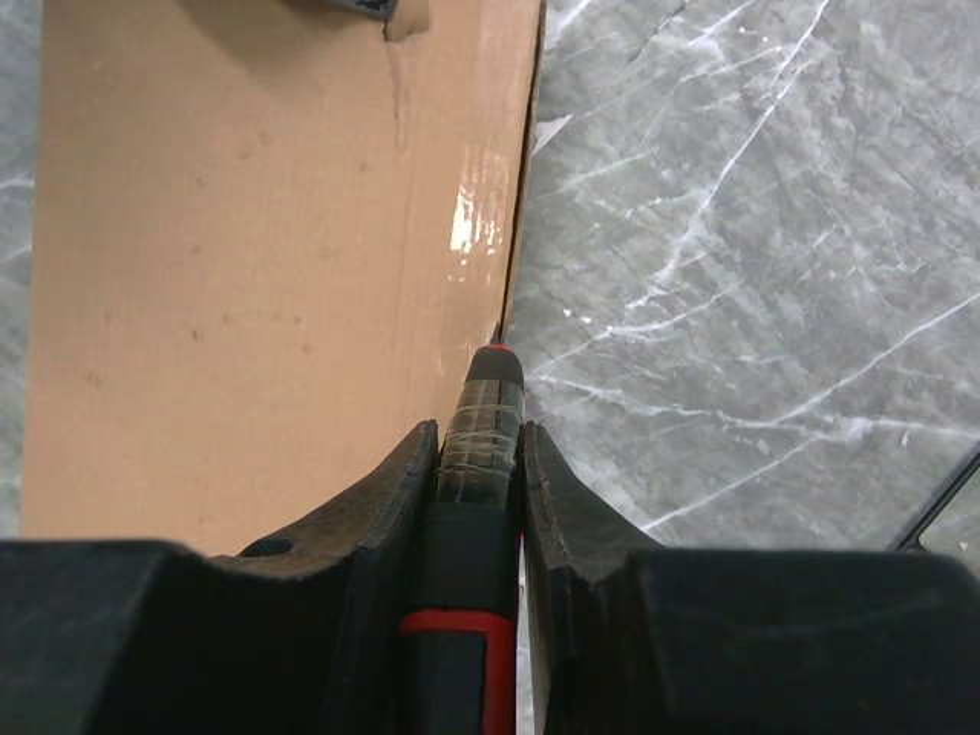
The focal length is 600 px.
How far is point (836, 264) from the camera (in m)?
0.32
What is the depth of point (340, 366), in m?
0.24
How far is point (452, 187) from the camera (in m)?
0.24
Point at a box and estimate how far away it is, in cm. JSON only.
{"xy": [280, 187], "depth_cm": 23.1}
